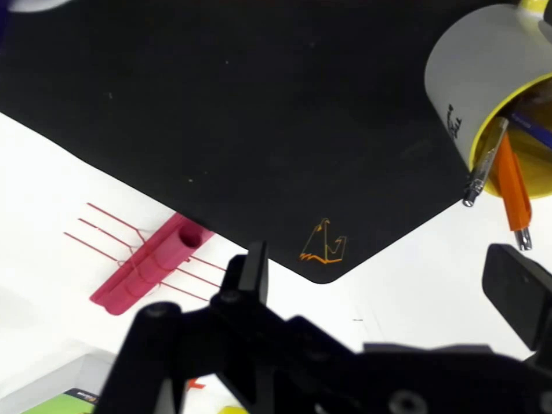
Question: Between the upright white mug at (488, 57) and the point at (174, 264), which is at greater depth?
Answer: The point at (174, 264) is more distant.

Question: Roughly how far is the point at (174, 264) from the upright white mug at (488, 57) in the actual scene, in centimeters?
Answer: About 30.9 centimeters apart.

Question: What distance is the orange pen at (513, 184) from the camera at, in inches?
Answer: 8.4 inches from the camera.

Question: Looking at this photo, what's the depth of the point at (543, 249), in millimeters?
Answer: Roughly 402 millimeters.

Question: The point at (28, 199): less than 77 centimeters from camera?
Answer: yes

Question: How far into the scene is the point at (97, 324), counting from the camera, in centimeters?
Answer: Around 51.2 centimeters.

